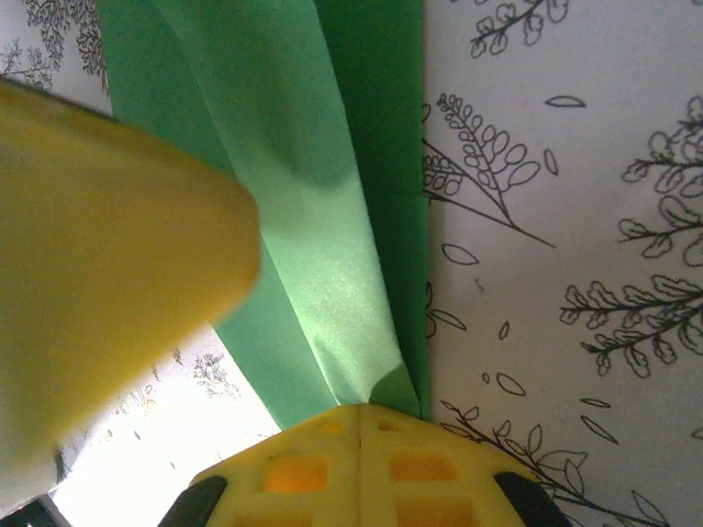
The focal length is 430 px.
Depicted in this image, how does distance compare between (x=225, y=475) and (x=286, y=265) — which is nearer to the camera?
(x=225, y=475)

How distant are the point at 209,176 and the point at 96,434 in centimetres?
19.5

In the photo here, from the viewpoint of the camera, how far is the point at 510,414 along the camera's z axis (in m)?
0.074

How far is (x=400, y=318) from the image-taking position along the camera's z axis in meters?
0.081

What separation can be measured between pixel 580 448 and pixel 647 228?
1.43 inches

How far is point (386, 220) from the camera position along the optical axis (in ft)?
0.256

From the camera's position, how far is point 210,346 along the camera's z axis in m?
0.123

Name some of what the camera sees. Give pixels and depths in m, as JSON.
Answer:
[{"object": "half-folded green paper", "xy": [331, 276], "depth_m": 0.085}]

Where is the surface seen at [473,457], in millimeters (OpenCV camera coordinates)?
(19, 31, 68)

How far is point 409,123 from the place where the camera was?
7.1 cm

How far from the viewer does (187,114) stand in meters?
0.104

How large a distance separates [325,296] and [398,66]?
0.045m

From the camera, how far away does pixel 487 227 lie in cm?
6.8

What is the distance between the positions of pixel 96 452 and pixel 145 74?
18.5cm

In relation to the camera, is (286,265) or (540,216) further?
(286,265)

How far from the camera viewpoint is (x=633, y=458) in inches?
2.51

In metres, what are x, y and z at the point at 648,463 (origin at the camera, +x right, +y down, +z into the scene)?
(0.043, 0.030, 0.063)
